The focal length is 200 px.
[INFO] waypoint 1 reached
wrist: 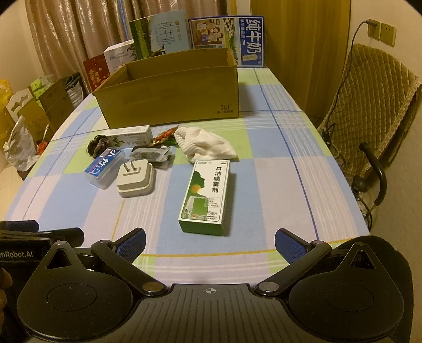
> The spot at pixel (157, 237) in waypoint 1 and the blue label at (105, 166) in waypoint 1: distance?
~17.9 centimeters.
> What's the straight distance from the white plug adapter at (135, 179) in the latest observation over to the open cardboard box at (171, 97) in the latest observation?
~21.1 centimeters.
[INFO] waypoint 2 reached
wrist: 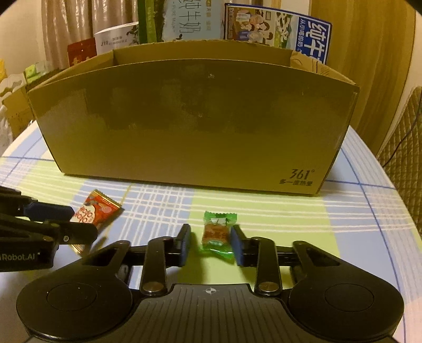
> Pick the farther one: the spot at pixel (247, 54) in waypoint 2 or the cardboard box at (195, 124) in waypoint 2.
The spot at pixel (247, 54) in waypoint 2.
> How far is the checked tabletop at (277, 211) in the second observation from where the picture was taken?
~19.0 centimeters.
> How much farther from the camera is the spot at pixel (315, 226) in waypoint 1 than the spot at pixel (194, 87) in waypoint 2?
11.9 centimeters.
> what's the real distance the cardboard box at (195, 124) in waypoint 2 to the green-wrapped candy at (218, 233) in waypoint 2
~8.7 centimeters.
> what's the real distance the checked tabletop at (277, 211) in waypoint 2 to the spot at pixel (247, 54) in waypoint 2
~25.9 centimeters.
